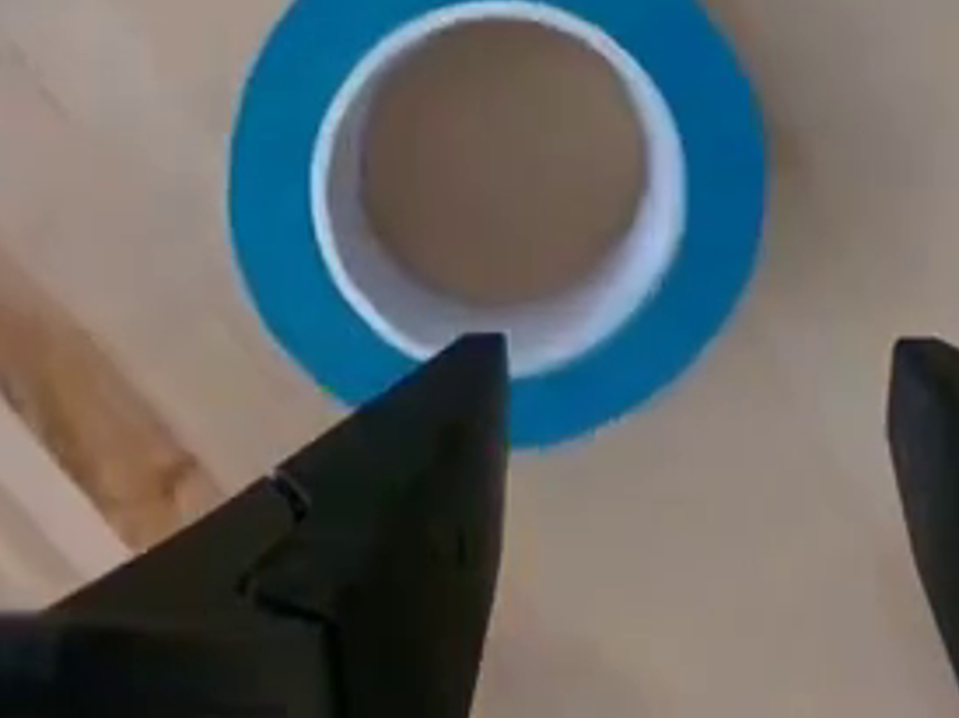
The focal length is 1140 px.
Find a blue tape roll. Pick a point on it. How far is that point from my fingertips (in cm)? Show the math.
Where the fingertips would meet: pixel (707, 413), depth ≈ 11.0 cm
Blue tape roll: pixel (614, 337), depth ≈ 13.5 cm
Forward = object depth − fingertip depth = 13.5 − 11.0 = 2.5 cm
Right of the fingertips ≈ -0.9 cm
Down from the fingertips ≈ -0.5 cm
Straight-line distance = √(forward² + right² + down²) = √(2.5² + (-0.9)² + (-0.5)²) = 2.7 cm
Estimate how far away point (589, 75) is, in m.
0.15
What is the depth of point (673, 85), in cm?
13.0
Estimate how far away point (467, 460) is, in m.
0.09
